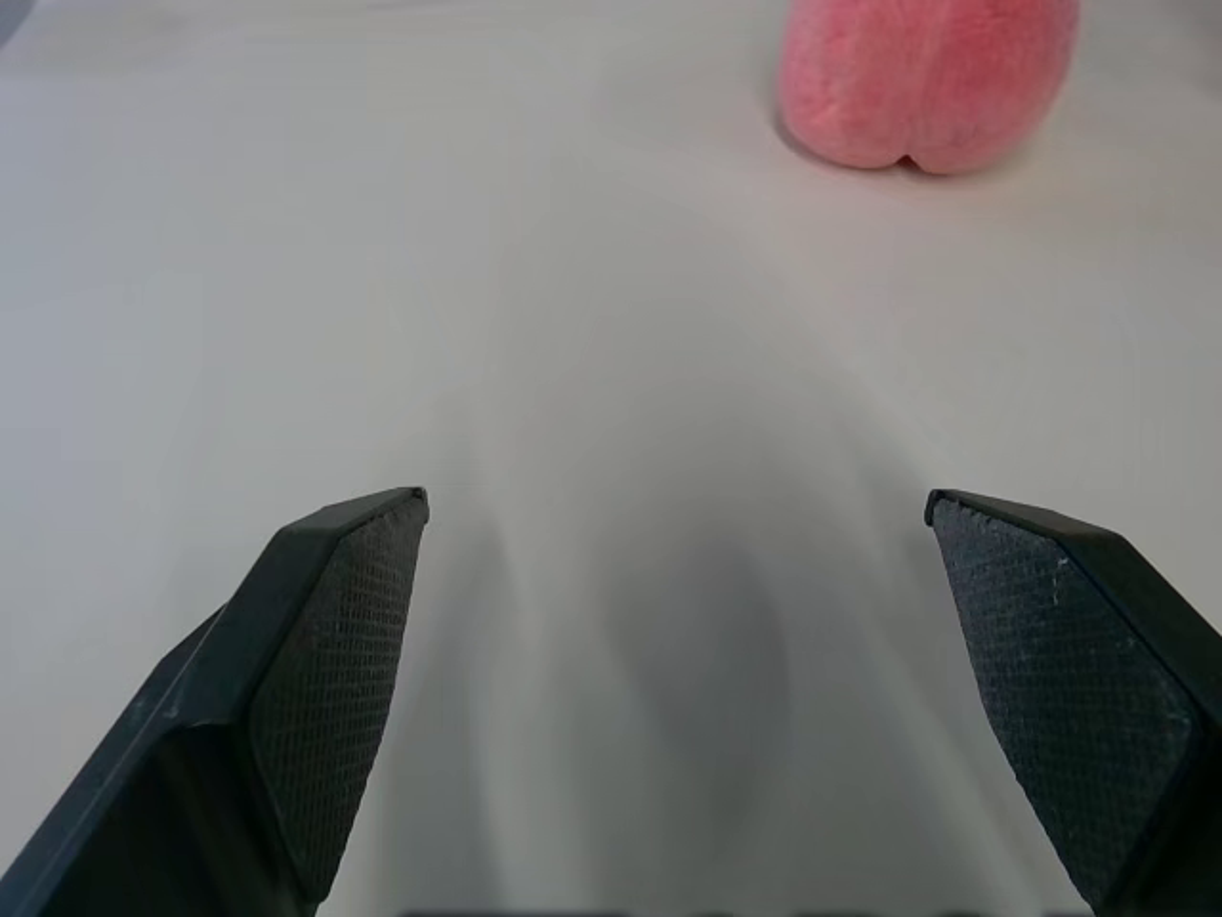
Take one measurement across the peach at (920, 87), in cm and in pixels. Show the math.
Real size ~ 6.6 cm
Opposite edges: (776, 87), (1058, 87)
Size in pixels = 1058 - 776 = 282 px
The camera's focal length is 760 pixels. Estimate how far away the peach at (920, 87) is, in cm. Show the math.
Distance from the camera = focal length * real size / size in pixels = 760 * 6.6 / 282 = 17.8 cm
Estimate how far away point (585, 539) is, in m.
0.129
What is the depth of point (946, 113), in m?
0.180
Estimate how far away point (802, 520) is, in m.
0.128
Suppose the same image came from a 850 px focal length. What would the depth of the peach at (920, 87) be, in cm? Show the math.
Distance from the camera = focal length * real size / size in pixels = 850 * 6.6 / 282 = 19.9 cm
